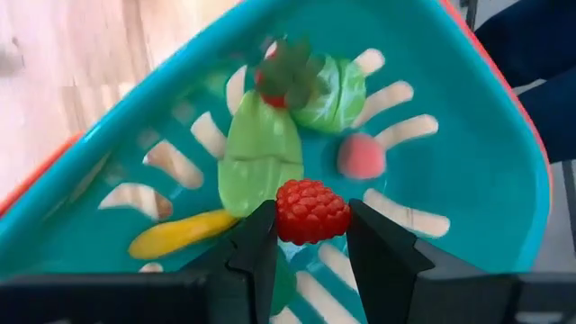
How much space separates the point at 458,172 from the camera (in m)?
0.178

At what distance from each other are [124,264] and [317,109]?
0.141 m

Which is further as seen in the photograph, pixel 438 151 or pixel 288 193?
pixel 438 151

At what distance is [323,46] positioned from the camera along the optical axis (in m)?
0.159

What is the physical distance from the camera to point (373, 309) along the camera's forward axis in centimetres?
8.0

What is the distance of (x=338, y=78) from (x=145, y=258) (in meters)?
0.154

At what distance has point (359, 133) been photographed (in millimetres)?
198

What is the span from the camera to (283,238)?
9.7cm

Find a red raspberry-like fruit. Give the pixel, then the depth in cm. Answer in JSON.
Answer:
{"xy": [311, 211], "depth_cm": 9.5}

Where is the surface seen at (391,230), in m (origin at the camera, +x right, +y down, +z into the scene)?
(0.028, 0.018, 0.079)

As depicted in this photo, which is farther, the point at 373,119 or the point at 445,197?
the point at 373,119

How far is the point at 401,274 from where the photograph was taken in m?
0.064

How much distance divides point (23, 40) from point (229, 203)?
0.149 metres

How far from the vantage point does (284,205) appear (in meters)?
0.098

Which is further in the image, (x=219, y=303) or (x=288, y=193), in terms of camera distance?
(x=288, y=193)

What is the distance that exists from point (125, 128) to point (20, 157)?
12.6 cm

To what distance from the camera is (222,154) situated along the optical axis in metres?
0.192

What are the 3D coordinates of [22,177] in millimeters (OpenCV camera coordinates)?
(-151, 8, 162)
